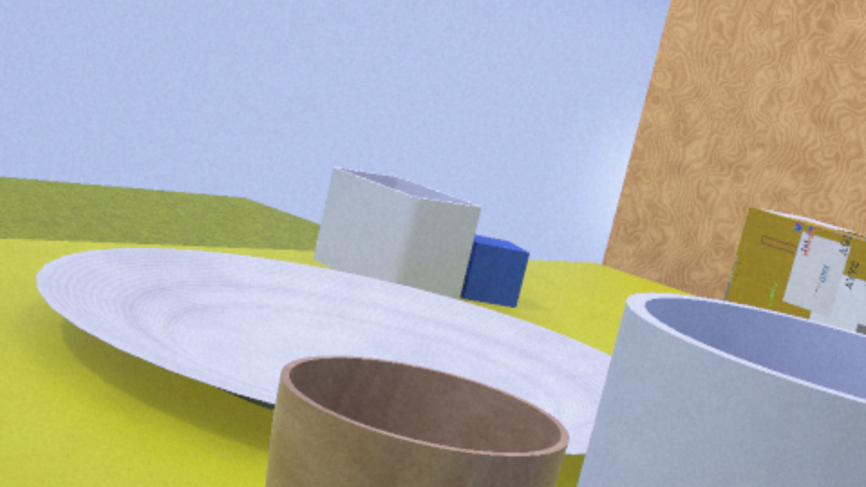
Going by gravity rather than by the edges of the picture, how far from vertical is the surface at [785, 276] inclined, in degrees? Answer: About 0°
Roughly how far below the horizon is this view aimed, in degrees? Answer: About 8°
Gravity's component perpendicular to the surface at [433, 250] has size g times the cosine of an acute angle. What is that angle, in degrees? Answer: About 90°
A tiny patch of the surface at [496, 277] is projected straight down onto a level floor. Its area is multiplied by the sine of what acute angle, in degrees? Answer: About 0°
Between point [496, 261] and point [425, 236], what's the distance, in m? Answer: About 0.052m
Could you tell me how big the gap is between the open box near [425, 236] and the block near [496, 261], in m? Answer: About 0.004m
